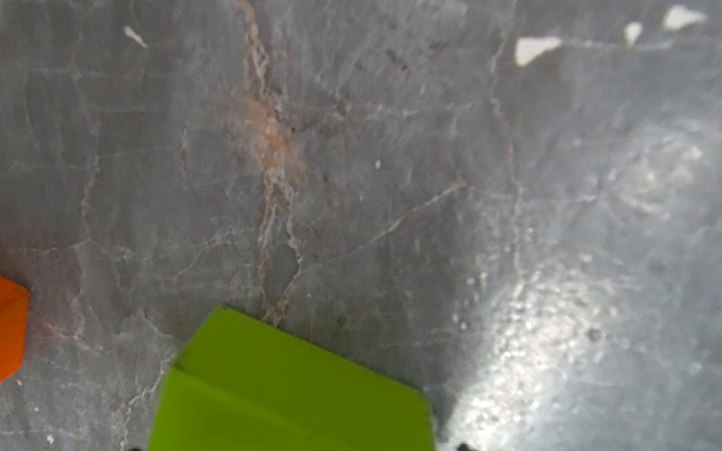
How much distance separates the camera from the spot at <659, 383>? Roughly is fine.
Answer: 10 cm.
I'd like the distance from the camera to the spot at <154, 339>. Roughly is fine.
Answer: 11 cm.
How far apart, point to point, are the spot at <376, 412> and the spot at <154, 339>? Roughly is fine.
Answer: 7 cm.
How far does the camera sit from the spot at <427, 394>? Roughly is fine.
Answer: 11 cm.
